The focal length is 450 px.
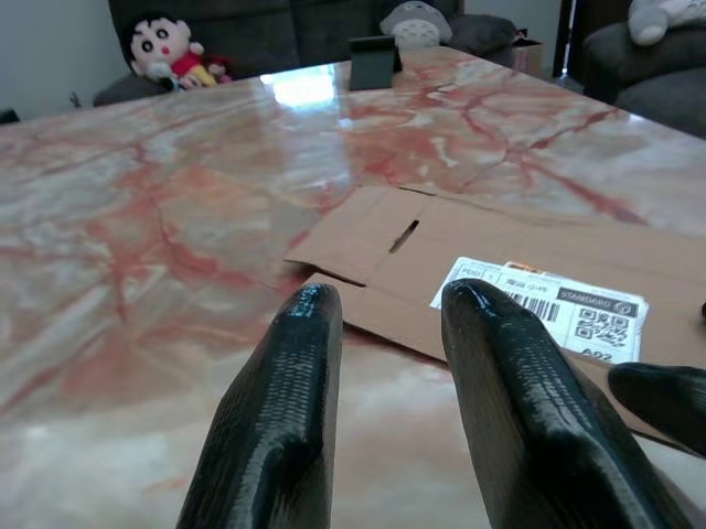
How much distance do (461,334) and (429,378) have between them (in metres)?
0.129

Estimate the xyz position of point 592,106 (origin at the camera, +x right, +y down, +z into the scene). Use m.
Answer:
(0.256, -0.169, 0.482)

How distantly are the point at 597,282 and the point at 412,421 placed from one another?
0.124 meters

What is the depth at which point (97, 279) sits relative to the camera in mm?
317

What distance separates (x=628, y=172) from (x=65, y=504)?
40.7cm

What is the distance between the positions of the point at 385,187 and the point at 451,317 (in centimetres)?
26.1

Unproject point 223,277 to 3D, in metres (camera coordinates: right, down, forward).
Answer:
(-0.088, 0.010, 0.298)

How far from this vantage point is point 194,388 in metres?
0.221

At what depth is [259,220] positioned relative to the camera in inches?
13.99

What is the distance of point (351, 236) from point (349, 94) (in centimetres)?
40.1

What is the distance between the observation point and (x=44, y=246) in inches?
14.59

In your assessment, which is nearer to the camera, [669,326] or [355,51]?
[669,326]

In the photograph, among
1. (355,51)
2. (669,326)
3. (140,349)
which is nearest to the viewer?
(669,326)

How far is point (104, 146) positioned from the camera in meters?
0.593

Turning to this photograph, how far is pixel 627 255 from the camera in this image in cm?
24.9

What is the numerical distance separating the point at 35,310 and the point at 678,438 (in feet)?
1.152

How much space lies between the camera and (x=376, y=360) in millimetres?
221

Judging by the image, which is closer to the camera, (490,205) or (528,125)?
(490,205)

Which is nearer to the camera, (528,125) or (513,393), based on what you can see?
(513,393)

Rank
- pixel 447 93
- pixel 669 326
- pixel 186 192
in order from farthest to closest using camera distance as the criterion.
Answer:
pixel 447 93 → pixel 186 192 → pixel 669 326

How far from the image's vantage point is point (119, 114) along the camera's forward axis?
745 mm

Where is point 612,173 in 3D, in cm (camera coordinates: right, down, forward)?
(20.1, -7.0, 35.0)

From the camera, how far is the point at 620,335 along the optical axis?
203 mm
